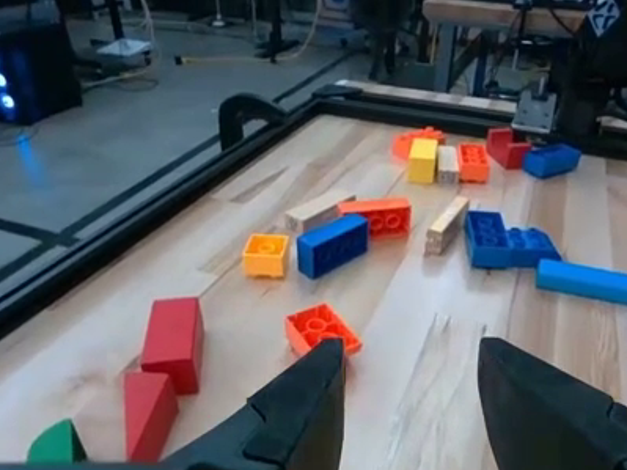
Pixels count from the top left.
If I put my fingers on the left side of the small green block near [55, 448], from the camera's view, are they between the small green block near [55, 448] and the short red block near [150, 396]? no
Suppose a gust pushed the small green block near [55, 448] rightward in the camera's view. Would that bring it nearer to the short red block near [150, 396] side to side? yes
